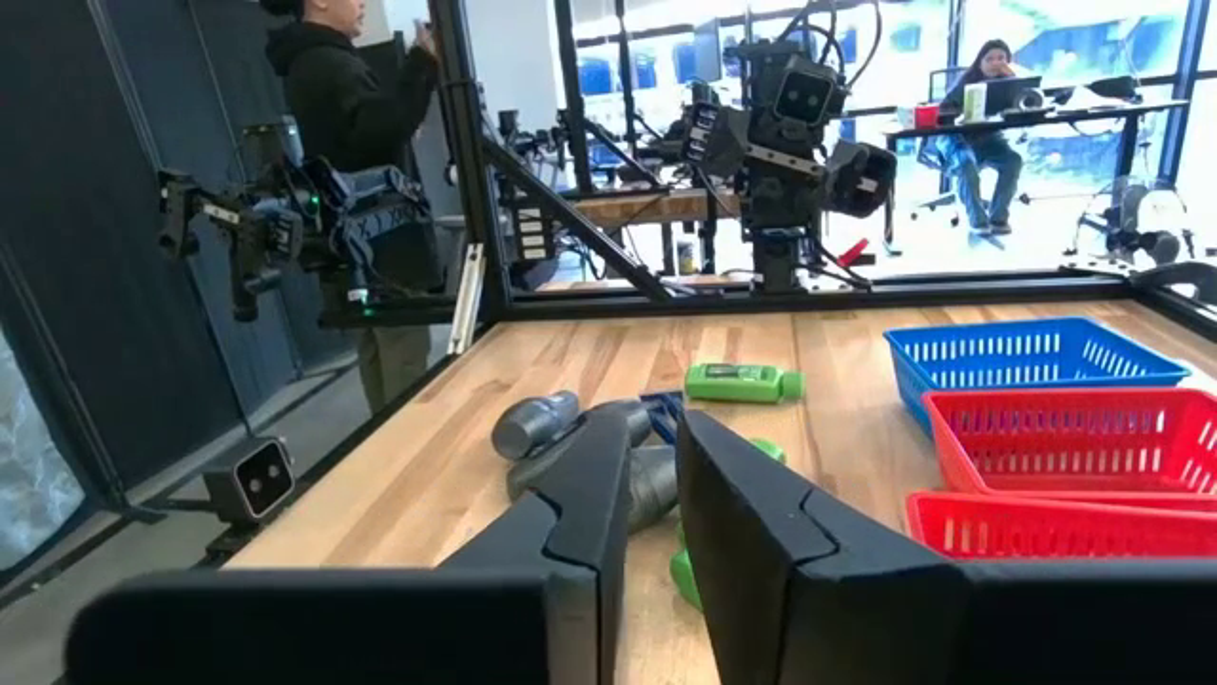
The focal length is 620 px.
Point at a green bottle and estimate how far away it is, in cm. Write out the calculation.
Location: (715, 381)
Edges: (685, 381), (803, 386)
Apparent size = sqrt((803 - 685)^2 + (386 - 381)^2) = 118 px
True size ≈ 9.8 cm
Depth = focal length * true size / apparent size = 620 * 9.8 / 118 = 51.5 cm
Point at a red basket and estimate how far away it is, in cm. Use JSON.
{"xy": [1084, 446], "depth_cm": 38.1}
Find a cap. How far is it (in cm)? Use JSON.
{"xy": [792, 379], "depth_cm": 52.3}
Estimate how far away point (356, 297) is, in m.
0.882
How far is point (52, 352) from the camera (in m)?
1.867
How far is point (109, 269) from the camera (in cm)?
202.9
